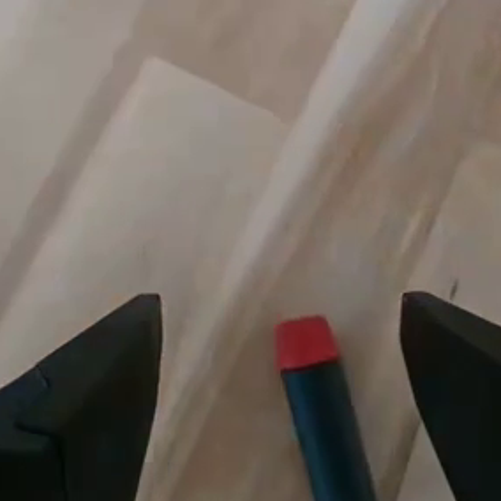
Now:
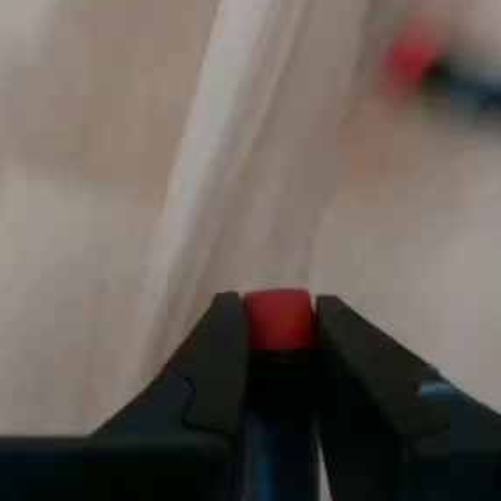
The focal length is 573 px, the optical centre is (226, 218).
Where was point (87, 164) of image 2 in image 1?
[228, 69]
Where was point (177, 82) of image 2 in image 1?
[332, 3]
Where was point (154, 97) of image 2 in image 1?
[306, 15]
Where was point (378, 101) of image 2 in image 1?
out of view
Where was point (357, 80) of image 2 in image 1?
out of view
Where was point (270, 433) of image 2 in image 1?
moved
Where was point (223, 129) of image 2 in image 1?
[372, 57]
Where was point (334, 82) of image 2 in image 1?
[498, 29]
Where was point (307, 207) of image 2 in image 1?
[449, 151]
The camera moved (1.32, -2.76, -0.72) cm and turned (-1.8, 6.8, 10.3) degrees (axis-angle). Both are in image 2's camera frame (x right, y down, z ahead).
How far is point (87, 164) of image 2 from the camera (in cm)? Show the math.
Same point in image 1: (228, 69)
Lens distortion: small
With the camera's turn undone = (228, 69) rotated by (1.8, -6.8, -10.3) degrees = (131, 56)
Shift in y = 56 - 164 = -108 px
Pixels from centre = 56 - 218 = -162 px
Depth = (focal length * move down - pixels from centre * move ahead) / shift = (573 * (-2.76) - (-162) * (-0.72)) / (-108) = (-1581.48 - 116.64) / (-108) = -1698.12 / (-108) = 15.7 cm
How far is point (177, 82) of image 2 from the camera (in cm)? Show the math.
Same point in image 1: (332, 3)
Lens distortion: small
With the camera's turn undone = (332, 3) rotated by (1.8, -6.8, -10.3) degrees = (223, -25)
Shift in y = -25 - 82 = -107 px
Pixels from centre = -25 - 218 = -243 px
Depth = (focal length * move down - pixels from centre * move ahead) / shift = (573 * (-2.76) - (-243) * (-0.72)) / (-107) = (-1581.48 - 174.96) / (-107) = -1756.44 / (-107) = 16.4 cm
